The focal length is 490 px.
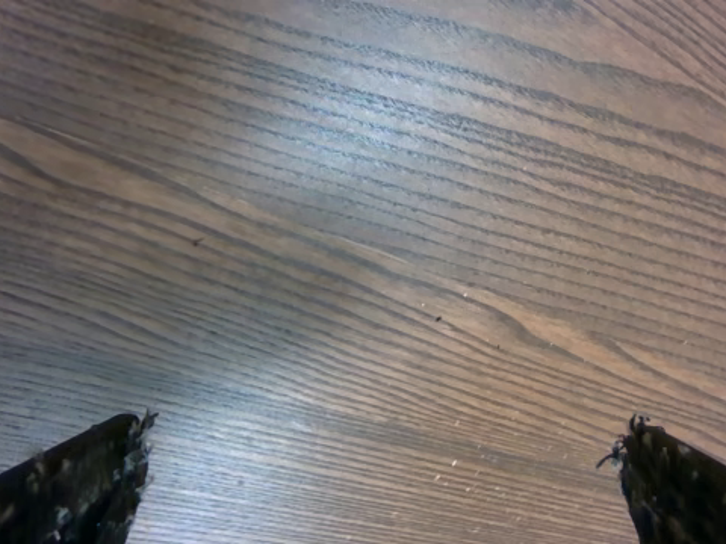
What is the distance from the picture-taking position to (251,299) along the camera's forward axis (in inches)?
7.55

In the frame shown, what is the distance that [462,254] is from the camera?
0.206 metres

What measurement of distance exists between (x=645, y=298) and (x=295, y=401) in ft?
0.575

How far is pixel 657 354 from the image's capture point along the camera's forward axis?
0.248 meters

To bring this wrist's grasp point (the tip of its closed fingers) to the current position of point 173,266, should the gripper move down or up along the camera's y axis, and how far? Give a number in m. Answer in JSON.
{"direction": "up", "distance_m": 0.036}

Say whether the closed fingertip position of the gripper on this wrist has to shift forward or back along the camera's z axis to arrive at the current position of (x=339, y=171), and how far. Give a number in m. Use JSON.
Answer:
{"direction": "forward", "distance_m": 0.090}

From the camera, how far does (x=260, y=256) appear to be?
0.188 meters

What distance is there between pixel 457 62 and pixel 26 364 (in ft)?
0.628

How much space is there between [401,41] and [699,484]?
0.161m

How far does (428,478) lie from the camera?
23.7 centimetres

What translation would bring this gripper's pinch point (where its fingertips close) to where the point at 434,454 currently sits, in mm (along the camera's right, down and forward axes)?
(30, 53, 138)

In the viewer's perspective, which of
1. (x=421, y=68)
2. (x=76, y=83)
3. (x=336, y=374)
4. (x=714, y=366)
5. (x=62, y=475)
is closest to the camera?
(x=62, y=475)

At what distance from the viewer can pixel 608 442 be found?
25.8 cm

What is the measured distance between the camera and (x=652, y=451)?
0.274ft

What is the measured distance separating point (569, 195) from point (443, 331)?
0.265 feet

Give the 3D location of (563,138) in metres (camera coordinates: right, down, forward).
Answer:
(0.084, -0.056, 0.201)

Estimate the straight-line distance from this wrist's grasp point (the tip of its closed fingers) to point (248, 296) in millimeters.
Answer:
110

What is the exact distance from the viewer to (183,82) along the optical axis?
0.543 feet

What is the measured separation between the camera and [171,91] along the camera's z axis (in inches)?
6.51

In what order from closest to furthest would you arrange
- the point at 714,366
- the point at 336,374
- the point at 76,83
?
the point at 76,83, the point at 336,374, the point at 714,366

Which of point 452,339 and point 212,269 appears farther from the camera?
point 452,339

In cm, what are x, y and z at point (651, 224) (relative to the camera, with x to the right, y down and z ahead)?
(13.6, -2.2, 22.3)

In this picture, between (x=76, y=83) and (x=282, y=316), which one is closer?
(x=76, y=83)

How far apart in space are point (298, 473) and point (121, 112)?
0.525 feet

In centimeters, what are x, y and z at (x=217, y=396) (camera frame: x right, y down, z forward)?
(-5.8, 5.0, 20.0)

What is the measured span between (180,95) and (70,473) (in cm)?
12.8

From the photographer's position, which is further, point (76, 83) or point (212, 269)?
point (212, 269)
